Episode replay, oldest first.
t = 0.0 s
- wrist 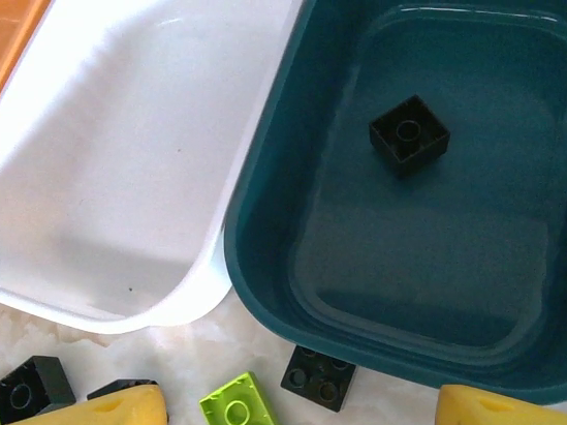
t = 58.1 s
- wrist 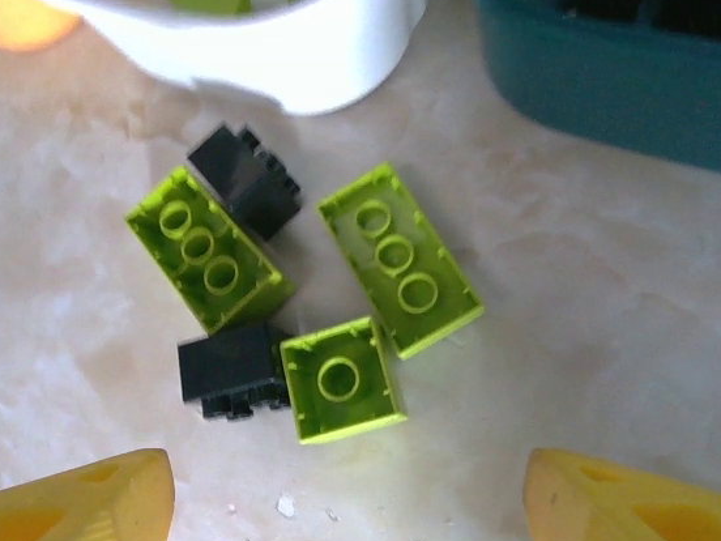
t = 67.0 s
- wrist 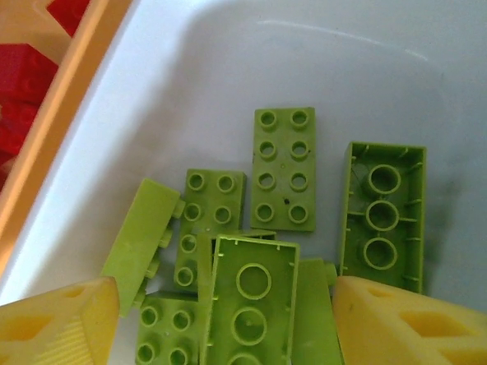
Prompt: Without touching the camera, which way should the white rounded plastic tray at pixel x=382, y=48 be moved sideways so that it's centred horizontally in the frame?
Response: left

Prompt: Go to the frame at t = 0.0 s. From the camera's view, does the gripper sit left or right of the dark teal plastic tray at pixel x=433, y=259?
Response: left

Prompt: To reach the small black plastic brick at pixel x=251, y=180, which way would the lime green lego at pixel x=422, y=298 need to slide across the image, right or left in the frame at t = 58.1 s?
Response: left

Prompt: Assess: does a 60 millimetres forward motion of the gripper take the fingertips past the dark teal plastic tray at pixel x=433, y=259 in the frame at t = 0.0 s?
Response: no

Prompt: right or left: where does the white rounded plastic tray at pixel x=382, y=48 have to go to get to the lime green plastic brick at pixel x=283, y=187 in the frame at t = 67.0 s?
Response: left

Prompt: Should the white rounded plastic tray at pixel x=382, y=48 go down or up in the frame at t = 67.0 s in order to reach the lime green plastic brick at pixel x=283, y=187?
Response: down

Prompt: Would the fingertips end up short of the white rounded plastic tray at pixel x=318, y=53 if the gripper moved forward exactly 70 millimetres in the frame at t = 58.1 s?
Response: yes

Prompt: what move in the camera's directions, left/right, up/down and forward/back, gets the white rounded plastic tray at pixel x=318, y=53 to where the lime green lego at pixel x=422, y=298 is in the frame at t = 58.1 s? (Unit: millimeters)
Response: right: 34, then down: 81, then forward: 1

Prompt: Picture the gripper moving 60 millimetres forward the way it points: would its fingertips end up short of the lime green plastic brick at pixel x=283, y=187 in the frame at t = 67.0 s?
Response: yes

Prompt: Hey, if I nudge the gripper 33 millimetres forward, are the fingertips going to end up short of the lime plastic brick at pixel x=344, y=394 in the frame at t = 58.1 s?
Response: yes

